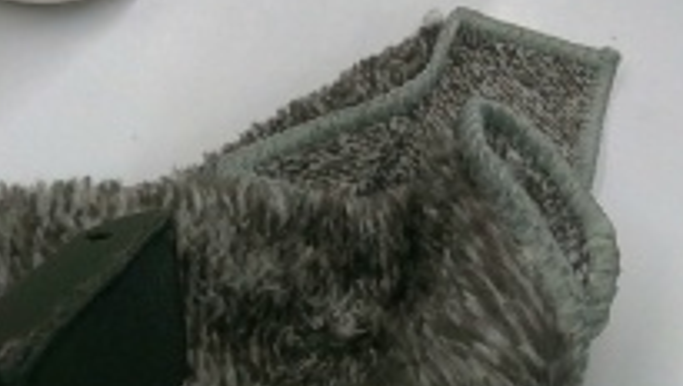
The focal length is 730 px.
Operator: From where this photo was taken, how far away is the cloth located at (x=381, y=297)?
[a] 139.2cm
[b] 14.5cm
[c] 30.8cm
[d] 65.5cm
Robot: [b]
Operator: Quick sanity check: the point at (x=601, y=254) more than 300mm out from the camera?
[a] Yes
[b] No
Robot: [b]
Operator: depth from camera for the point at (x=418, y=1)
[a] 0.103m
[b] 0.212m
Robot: [b]
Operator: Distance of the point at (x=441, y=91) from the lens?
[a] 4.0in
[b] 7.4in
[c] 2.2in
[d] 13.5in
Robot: [b]
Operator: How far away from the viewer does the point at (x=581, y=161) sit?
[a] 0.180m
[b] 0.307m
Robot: [a]
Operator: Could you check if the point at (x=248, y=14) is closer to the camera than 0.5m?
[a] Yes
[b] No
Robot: [a]
